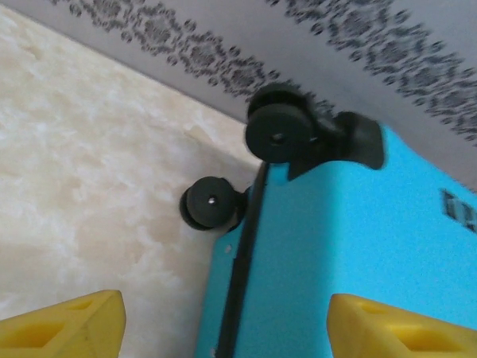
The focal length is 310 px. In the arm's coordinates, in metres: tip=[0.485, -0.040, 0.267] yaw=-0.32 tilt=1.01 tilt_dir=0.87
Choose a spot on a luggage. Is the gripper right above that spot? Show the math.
Luggage: at (348, 263)
Spot straight below the gripper: (87, 331)
Error right in the image ≈ 0.108 m
Error up in the image ≈ 0.035 m
Image right, in the arm's axes = (cos(yaw), sin(yaw)) = (cos(-0.32), sin(-0.32)) = (0.949, -0.315)
Image up, in the arm's axes = (-sin(yaw), cos(yaw)) = (0.315, 0.949)
Move = error right × image right + error up × image up = 0.108 × (0.949, -0.315) + 0.035 × (0.315, 0.949) = (0.114, -0.001) m
Goal = tip + move = (0.485, -0.040) + (0.114, -0.001) = (0.599, -0.041) m
Length of the move = √(0.114² + (-0.001)²) = 0.114 m
Lined up (within 0.02 m)? 0.114 ≥ 0.02, so no
